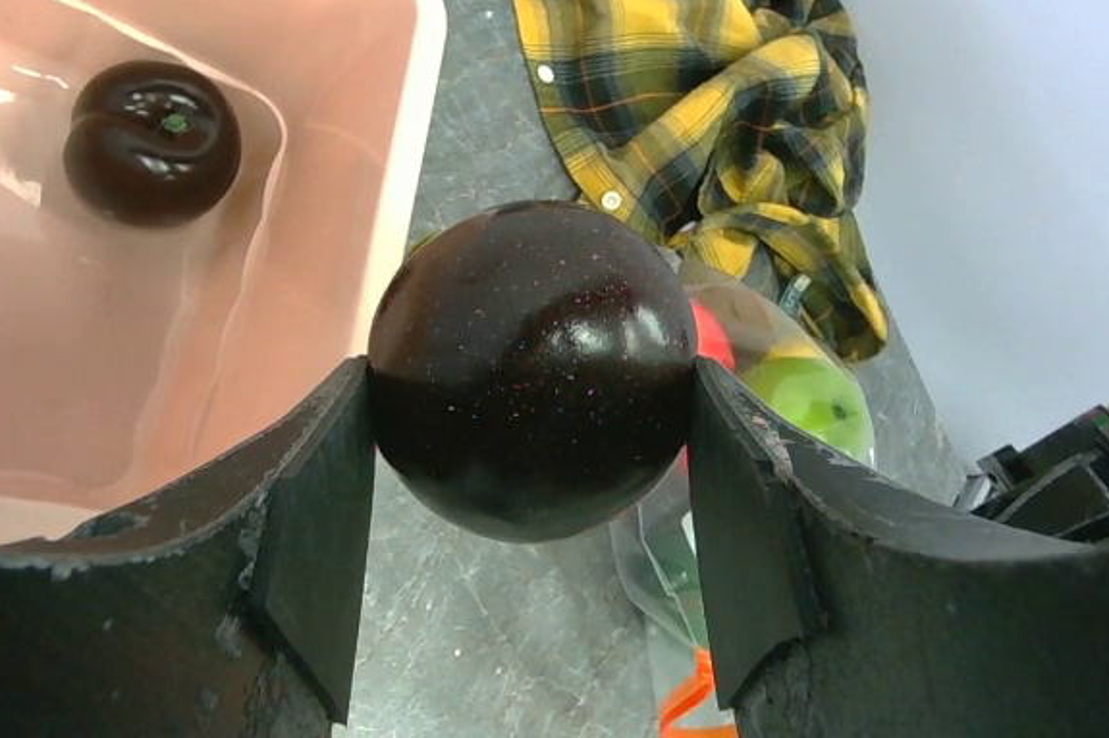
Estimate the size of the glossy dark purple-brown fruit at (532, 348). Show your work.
Real size ~ 6.0 cm
Edges: (532, 203), (532, 540)
Size in pixels = 540 - 203 = 337 px
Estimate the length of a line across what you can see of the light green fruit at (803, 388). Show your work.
Real size ~ 6.7 cm
Edges: (761, 362), (873, 430)
Size in pixels = sqrt((873 - 761)**2 + (430 - 362)**2) = 131 px
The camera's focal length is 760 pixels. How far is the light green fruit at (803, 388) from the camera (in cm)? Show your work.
Depth = focal length * real size / size in pixels = 760 * 6.7 / 131 = 38.9 cm
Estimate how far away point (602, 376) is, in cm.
12.4
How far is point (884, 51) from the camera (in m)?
0.727
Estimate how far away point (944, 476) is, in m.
0.734
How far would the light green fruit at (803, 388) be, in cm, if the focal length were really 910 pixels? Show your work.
Depth = focal length * real size / size in pixels = 910 * 6.7 / 131 = 46.5 cm
